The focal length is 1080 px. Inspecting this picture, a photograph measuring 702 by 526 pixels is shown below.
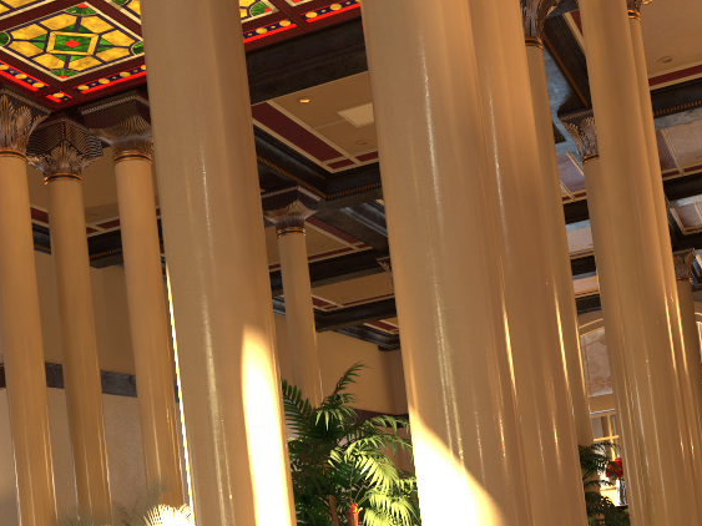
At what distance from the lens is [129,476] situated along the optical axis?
16025mm

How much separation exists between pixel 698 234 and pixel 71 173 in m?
12.7

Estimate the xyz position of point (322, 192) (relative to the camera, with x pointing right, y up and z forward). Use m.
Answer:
(-0.37, 0.89, 14.61)

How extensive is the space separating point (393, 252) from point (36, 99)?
860cm

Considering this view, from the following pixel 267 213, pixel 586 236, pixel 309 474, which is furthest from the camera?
pixel 586 236

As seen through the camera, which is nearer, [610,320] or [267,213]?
[610,320]

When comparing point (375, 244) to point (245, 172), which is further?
point (375, 244)

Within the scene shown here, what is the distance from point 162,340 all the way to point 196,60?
6922mm

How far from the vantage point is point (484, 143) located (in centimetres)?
355

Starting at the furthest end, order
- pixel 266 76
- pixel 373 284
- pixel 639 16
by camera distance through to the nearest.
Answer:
pixel 373 284 > pixel 266 76 > pixel 639 16

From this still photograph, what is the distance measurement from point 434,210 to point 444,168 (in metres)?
0.13

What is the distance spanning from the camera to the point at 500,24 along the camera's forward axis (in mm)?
4383

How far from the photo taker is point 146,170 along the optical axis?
10969mm

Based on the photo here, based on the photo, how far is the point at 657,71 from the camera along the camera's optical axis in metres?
12.6

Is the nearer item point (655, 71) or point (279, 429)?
point (279, 429)

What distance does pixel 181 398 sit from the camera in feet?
12.1

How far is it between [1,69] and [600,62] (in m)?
5.66

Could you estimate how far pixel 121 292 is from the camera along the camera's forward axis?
669 inches

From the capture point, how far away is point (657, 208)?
28.8 feet

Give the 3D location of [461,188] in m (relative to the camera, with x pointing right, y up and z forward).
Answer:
(0.34, 0.22, 3.42)

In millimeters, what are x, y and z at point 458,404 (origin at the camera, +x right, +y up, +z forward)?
(331, -426, 3249)

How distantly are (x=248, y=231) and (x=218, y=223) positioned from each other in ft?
0.35

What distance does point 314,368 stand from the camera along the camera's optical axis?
13.6 meters
